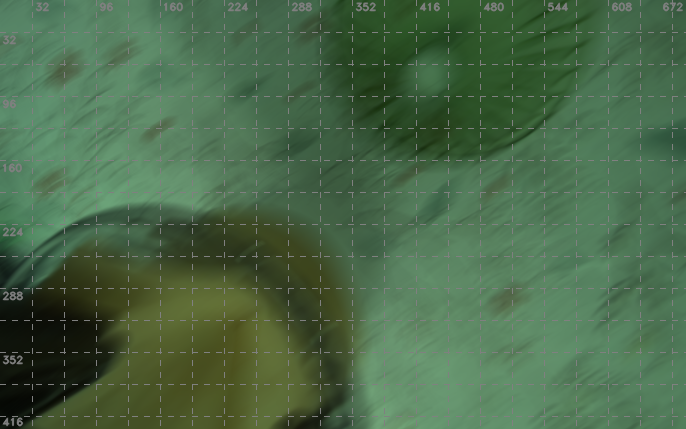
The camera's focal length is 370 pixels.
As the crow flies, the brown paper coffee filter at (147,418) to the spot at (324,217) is 0.135 meters.
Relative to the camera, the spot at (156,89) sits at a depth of 0.241 meters.
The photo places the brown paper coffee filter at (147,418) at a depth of 0.116 meters.
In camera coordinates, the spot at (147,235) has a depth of 0.090 meters.
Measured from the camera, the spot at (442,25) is 0.206 meters away.
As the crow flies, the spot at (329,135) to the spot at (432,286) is 0.108 meters.
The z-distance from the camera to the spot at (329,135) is 0.234 meters.
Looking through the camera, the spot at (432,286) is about 0.235 meters away.
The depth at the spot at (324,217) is 0.224 meters.
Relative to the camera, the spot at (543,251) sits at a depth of 0.228 meters.
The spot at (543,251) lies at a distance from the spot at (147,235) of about 0.215 meters.
